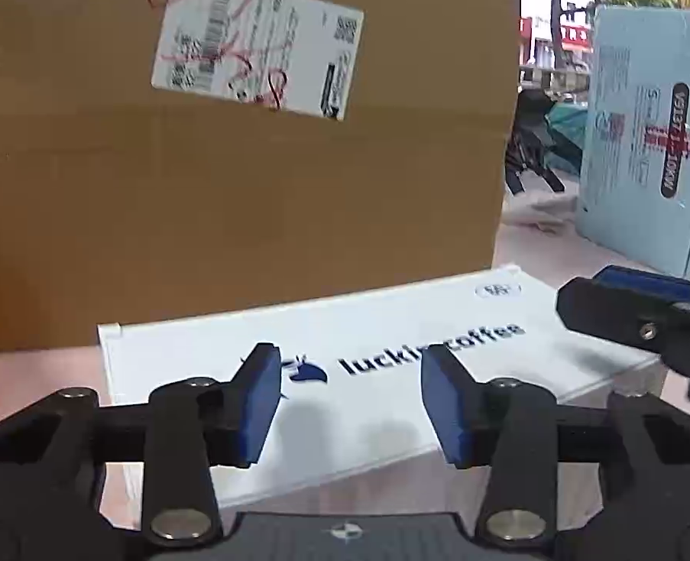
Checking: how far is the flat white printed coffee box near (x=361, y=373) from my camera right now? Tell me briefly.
The flat white printed coffee box near (x=361, y=373) lies at roughly 20.2 cm from the camera.

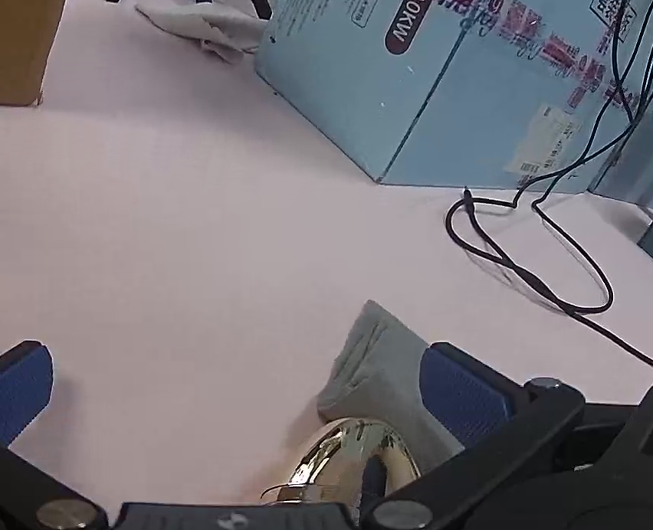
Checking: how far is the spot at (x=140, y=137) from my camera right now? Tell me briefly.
The spot at (x=140, y=137) lies at roughly 29.2 cm from the camera.

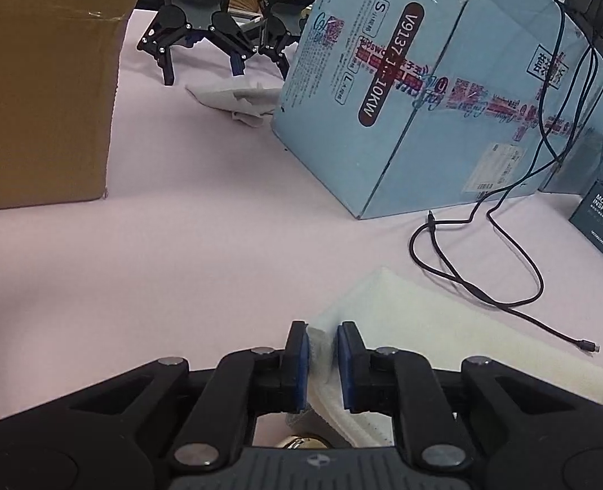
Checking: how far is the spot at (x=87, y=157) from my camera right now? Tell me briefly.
The spot at (x=87, y=157) lies at roughly 26.1 cm from the camera.

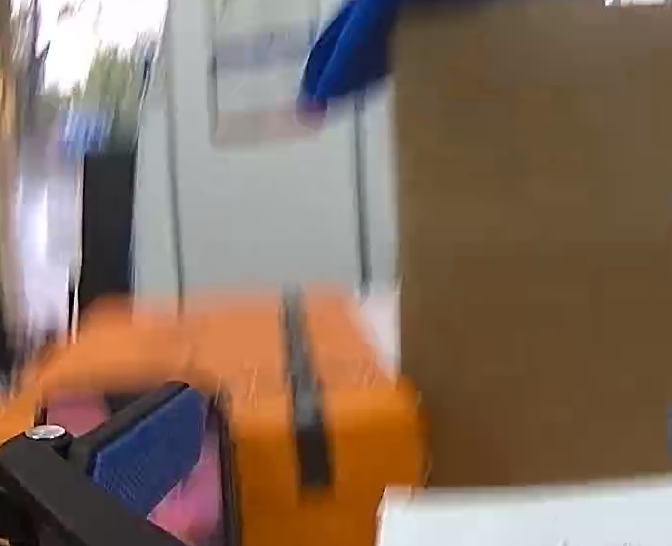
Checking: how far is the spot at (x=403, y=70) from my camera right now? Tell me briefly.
The spot at (x=403, y=70) lies at roughly 34.9 cm from the camera.

